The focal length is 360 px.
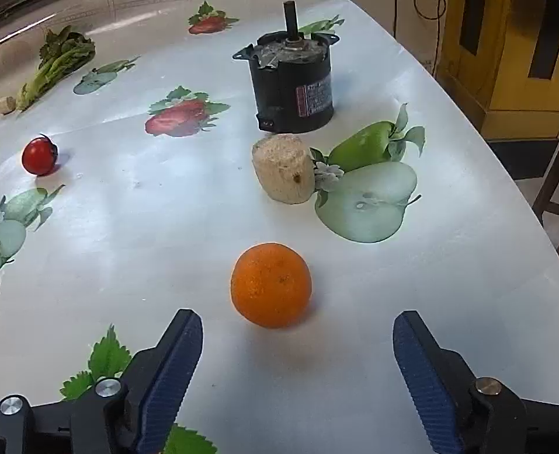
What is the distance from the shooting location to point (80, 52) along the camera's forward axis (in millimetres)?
429

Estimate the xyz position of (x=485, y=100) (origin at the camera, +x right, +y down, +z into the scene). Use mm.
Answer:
(709, -440, 1040)

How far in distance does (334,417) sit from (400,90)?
0.206 meters

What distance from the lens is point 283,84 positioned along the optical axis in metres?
0.225

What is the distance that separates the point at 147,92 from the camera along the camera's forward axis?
33.2cm

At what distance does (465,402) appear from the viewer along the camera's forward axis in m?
0.068

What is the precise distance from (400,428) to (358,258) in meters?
0.085

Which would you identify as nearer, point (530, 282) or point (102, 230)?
point (530, 282)

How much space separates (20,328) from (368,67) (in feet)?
1.018

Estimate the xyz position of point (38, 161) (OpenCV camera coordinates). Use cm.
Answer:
(-19.9, -5.3, 24.5)

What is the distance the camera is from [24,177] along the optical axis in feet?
0.856

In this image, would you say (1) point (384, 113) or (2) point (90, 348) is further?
(1) point (384, 113)

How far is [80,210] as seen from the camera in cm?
22.3

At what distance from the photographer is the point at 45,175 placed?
25.8cm

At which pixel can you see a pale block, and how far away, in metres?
[283, 167], 0.193 metres

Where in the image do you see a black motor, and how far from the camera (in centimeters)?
(292, 83), 22.4 centimeters

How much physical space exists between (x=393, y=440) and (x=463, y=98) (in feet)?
4.473

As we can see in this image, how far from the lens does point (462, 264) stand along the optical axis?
147mm

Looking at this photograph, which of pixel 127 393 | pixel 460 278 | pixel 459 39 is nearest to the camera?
pixel 127 393
